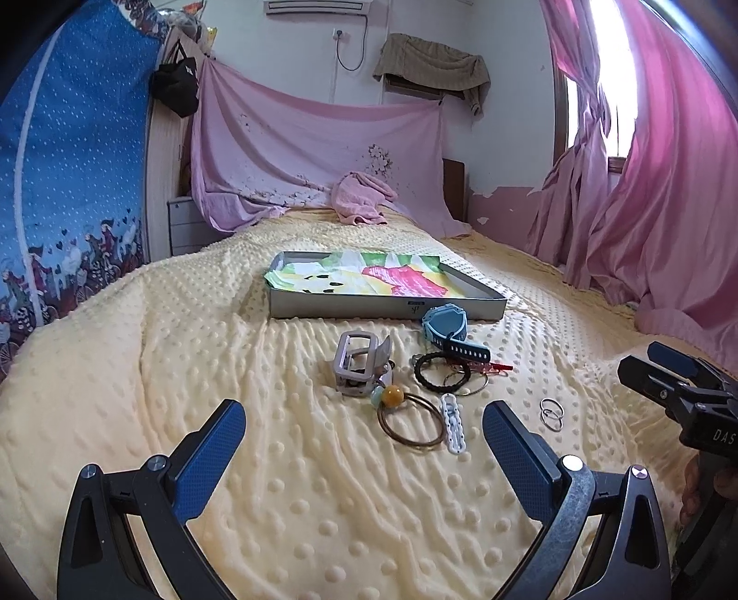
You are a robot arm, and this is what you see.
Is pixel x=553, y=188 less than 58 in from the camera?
yep

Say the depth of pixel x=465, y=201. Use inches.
72.7 in

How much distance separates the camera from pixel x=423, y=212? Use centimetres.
168.7 cm

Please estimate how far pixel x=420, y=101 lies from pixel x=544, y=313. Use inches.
70.4 in

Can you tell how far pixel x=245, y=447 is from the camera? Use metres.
0.171 m

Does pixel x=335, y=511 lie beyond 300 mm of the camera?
nope

